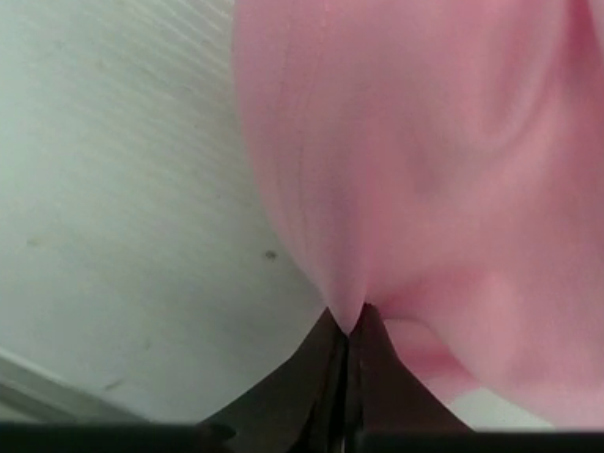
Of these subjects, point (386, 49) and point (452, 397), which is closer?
point (386, 49)

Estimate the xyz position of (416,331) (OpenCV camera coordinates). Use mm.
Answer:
(29, 27, 156)

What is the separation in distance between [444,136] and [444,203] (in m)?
0.016

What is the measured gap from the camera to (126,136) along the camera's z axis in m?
0.147

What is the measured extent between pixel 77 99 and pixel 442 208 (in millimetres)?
86

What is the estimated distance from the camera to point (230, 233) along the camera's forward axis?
154 mm

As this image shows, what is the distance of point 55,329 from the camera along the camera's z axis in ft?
0.565

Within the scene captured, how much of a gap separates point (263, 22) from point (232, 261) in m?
0.058

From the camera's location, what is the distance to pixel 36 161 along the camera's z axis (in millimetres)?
152

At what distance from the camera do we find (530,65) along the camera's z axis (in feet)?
0.418

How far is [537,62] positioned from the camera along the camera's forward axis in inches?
5.01

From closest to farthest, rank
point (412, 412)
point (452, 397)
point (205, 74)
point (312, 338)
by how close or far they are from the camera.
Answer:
point (412, 412)
point (312, 338)
point (205, 74)
point (452, 397)

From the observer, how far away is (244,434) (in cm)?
7.4

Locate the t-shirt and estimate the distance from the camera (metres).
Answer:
(505, 103), 0.131 metres

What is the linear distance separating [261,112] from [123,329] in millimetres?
72

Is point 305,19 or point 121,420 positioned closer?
point 305,19

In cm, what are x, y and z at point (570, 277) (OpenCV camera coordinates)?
(6.6, 1.2, 14.4)

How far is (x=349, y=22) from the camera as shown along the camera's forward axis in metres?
0.129
